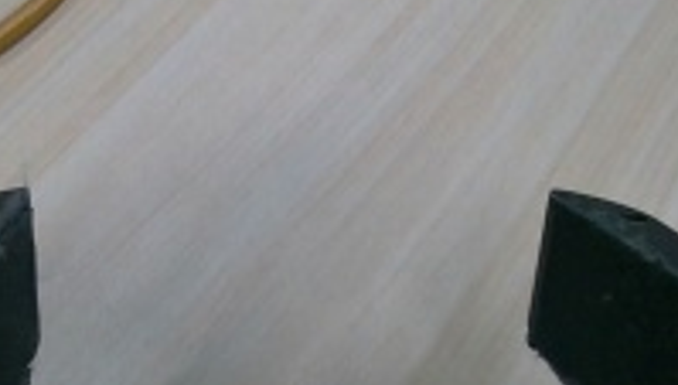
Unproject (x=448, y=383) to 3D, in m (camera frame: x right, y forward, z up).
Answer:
(0.019, 0.135, -0.034)

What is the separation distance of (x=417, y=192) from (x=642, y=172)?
0.044 m

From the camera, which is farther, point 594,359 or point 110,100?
point 110,100

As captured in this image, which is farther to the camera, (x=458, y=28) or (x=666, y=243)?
(x=458, y=28)

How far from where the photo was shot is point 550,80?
0.547ft

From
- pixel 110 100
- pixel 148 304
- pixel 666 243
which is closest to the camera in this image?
pixel 666 243

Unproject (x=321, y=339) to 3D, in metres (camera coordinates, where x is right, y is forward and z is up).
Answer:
(-0.004, 0.138, -0.027)

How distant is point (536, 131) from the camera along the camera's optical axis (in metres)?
0.161

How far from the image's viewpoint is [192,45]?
0.167 m

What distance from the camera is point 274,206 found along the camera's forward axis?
15.0 cm

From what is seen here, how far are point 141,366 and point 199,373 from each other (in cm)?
1.1

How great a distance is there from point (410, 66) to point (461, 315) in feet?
0.187

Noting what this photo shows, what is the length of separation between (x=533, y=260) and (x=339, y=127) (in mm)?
47

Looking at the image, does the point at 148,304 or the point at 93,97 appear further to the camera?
the point at 93,97

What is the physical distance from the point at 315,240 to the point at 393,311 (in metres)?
0.020

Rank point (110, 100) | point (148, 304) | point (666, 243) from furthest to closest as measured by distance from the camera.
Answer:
point (110, 100) → point (148, 304) → point (666, 243)

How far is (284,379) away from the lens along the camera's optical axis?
134mm

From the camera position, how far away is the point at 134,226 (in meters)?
0.146

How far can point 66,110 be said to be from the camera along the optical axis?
0.518ft

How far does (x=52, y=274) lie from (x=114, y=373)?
0.024 metres

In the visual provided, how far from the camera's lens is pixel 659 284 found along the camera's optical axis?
8.3cm

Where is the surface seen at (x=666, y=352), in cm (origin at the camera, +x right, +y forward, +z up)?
(3.3, 8.2, -1.7)

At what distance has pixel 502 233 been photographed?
0.149 meters
